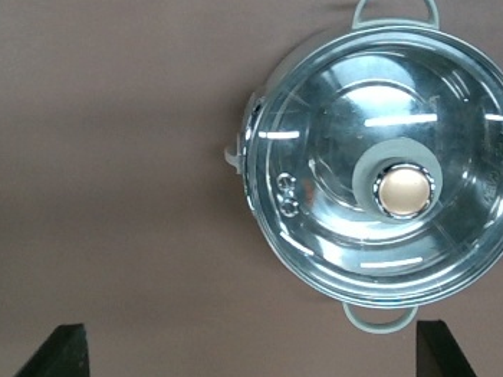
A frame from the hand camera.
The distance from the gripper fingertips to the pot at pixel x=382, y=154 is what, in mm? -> 275 millimeters
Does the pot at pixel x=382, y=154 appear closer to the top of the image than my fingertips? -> yes
